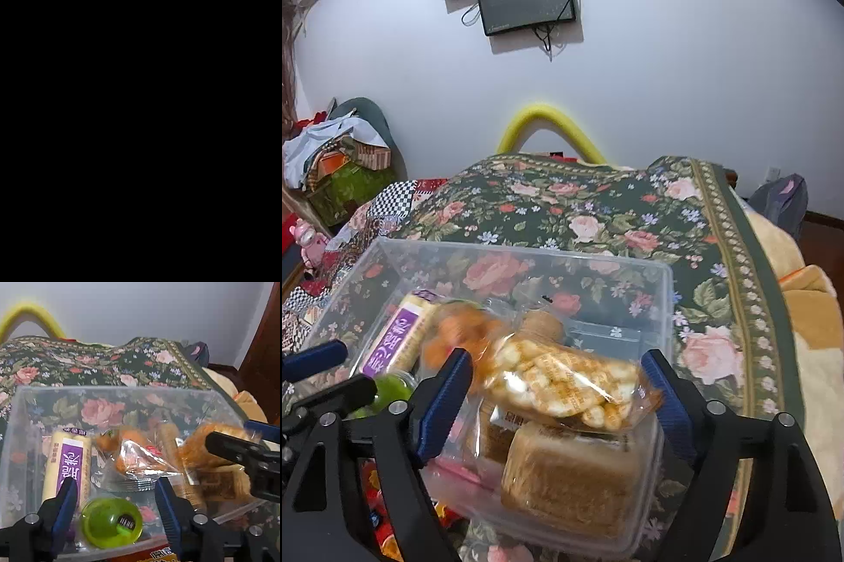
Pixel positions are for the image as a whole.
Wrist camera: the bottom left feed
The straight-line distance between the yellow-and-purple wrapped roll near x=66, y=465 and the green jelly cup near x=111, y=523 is 73 millimetres.
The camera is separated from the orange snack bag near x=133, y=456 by 180 millimetres.
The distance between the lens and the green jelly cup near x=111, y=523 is 129 millimetres.
